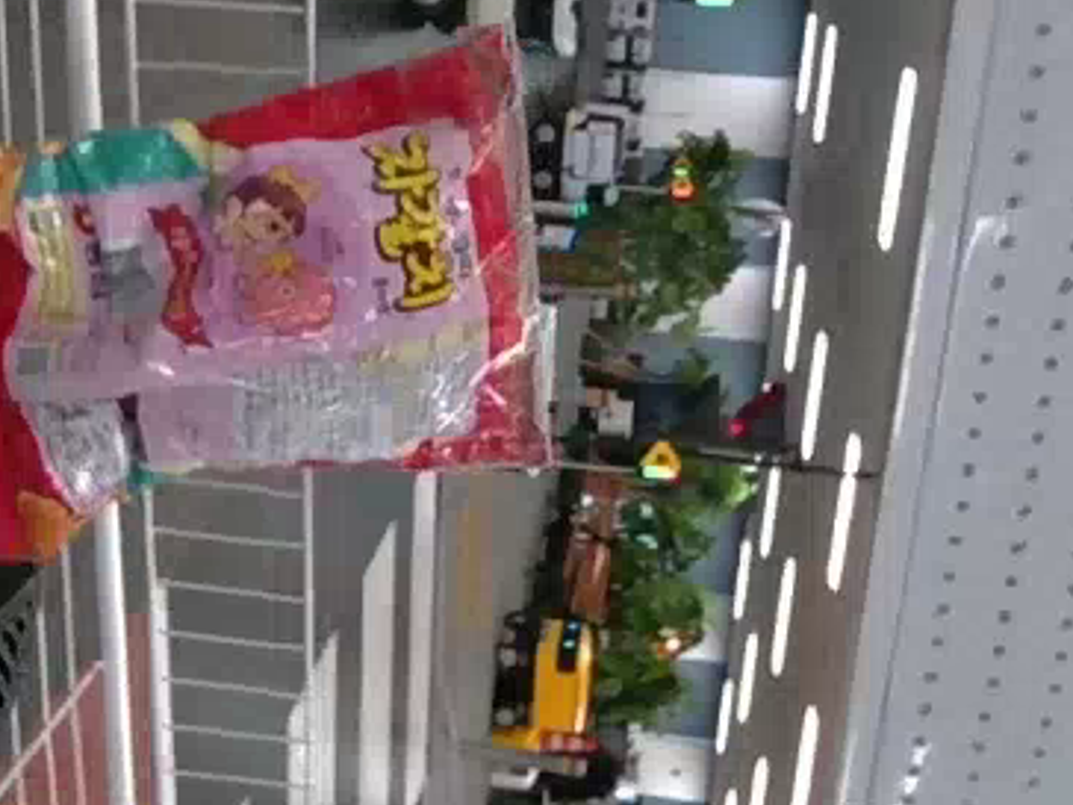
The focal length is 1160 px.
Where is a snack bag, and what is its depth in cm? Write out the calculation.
Location: (290, 281)
Edges: (217, 120), (279, 465)
Apparent size = sqrt((279 - 217)^2 + (465 - 120)^2) = 351 px
True size: about 13.1 cm
Depth = focal length * true size / apparent size = 1160 * 13.1 / 351 = 43.3 cm
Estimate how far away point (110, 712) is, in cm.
56.6
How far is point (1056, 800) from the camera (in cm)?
50.4
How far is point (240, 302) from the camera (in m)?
0.404
